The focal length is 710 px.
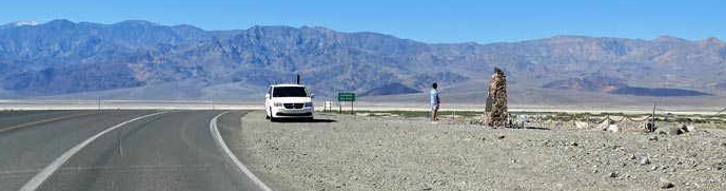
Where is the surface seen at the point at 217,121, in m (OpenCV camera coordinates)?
(-6.52, 1.18, 31.86)

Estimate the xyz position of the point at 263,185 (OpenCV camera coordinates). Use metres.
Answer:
(-1.63, 1.47, 11.66)

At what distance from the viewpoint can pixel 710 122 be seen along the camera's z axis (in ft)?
162

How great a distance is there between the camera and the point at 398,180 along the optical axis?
1309 cm

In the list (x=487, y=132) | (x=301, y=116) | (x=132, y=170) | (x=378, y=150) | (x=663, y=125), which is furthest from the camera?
(x=663, y=125)

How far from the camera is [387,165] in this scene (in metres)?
15.6

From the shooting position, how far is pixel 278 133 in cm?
2449

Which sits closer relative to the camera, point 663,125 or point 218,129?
point 218,129

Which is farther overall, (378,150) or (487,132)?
(487,132)

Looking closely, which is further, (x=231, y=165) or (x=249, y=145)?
(x=249, y=145)

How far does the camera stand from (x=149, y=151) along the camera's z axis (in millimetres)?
16607

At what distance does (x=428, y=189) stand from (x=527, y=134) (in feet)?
36.7

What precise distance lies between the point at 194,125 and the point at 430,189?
59.4 ft

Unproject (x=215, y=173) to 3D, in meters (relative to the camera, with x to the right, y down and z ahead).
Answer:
(-2.66, 1.41, 12.82)

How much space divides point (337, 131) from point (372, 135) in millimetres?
2370

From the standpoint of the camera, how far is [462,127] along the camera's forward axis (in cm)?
2640

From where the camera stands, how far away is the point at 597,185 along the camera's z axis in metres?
13.3

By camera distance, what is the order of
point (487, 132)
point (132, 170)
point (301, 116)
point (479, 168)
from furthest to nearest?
point (301, 116) → point (487, 132) → point (479, 168) → point (132, 170)

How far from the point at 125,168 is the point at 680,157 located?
12.1m

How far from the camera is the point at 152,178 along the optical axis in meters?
11.9

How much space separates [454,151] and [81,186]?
32.9ft

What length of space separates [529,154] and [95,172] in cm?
1001

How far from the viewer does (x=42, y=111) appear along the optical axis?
142 feet
